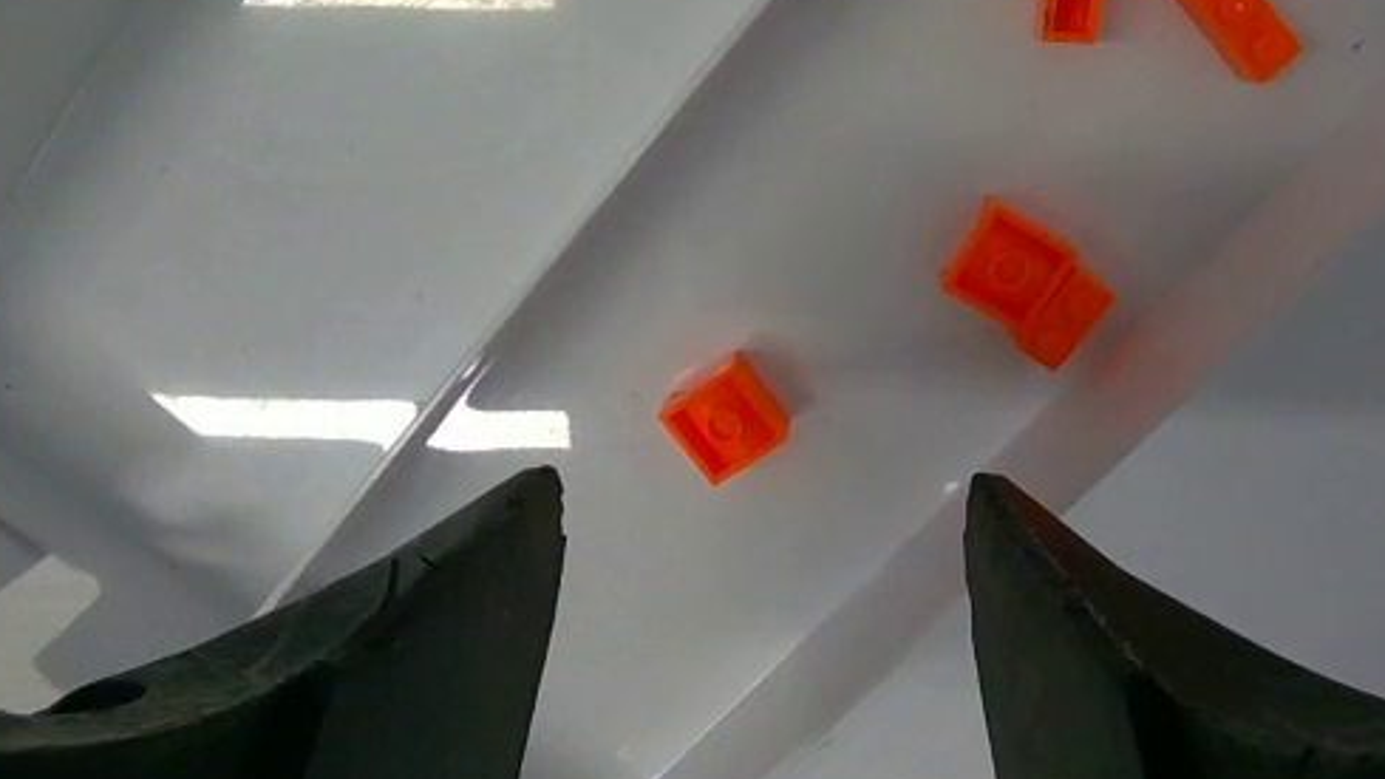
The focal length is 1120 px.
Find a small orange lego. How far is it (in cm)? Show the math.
Location: (729, 420)
Opposite edges: (685, 449), (768, 389)
Apparent size = √((768 − 685)² + (449 − 389)²) = 102 px
Actual size ≈ 1.7 cm
Distance = focal length × actual size / apparent size = 1120 × 1.7 / 102 = 18.7 cm
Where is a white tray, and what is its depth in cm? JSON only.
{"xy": [188, 352], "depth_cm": 19.6}
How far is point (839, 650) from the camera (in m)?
0.199
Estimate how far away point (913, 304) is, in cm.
18.6
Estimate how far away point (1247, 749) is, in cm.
6.0
